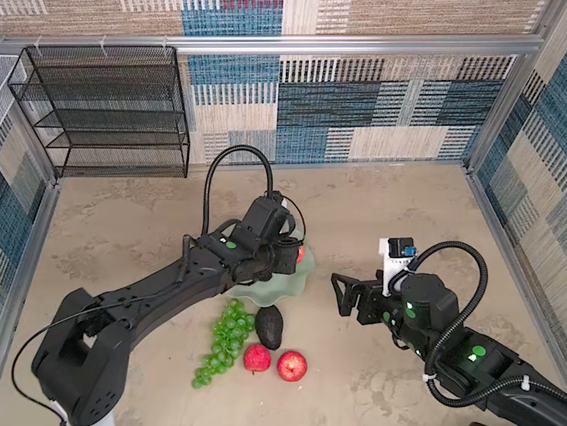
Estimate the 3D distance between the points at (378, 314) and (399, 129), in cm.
66.0
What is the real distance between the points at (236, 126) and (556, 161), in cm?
73.8
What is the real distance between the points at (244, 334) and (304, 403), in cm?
17.0
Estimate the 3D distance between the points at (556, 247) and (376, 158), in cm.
48.6
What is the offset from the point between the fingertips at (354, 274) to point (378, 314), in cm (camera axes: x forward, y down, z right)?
-9.8, 4.9, 1.4
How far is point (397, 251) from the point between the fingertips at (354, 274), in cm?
13.6
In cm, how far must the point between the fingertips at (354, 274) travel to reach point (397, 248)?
13.9
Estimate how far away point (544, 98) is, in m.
0.975
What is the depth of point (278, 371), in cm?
84.3
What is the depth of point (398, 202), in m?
1.171
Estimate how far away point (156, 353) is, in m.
0.914
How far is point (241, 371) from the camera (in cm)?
86.7
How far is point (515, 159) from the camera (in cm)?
109.6
